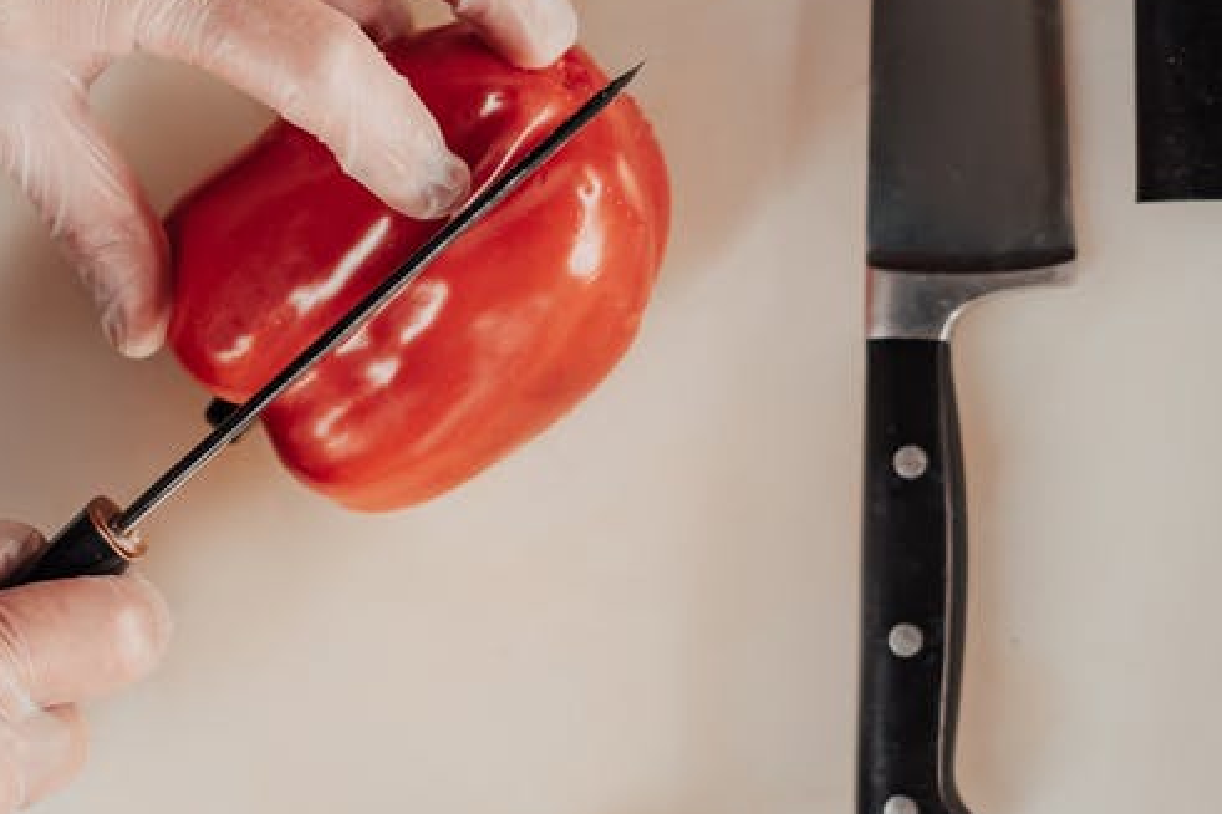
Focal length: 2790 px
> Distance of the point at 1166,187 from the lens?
606 millimetres.
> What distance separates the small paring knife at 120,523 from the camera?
557 millimetres.
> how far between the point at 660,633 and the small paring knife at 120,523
140 millimetres.
